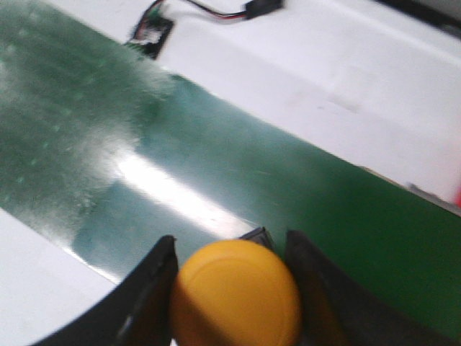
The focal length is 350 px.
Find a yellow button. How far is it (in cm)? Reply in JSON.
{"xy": [235, 295], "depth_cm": 9.4}
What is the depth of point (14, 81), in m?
0.28
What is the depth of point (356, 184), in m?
0.24
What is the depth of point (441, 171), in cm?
30.6
